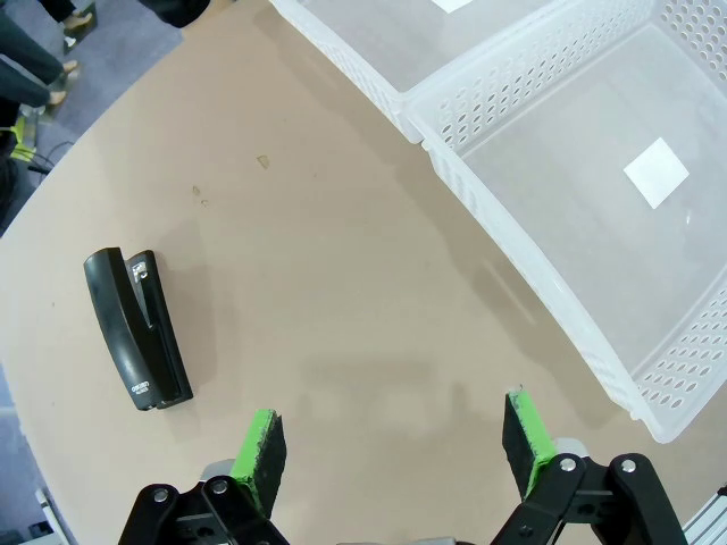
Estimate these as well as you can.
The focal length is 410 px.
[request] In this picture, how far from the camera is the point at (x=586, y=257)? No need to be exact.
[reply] 24 cm.
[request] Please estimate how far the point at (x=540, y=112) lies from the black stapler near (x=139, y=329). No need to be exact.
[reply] 31 cm.
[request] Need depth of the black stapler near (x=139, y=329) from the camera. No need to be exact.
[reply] 24 cm.
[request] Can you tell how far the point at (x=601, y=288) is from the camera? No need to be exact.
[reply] 23 cm.
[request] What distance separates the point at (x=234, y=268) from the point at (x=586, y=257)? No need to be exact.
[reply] 24 cm.
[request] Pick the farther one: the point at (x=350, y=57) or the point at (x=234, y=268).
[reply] The point at (x=234, y=268).
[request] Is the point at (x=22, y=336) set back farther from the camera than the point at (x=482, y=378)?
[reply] Yes.
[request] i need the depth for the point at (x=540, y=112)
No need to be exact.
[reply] 26 cm.
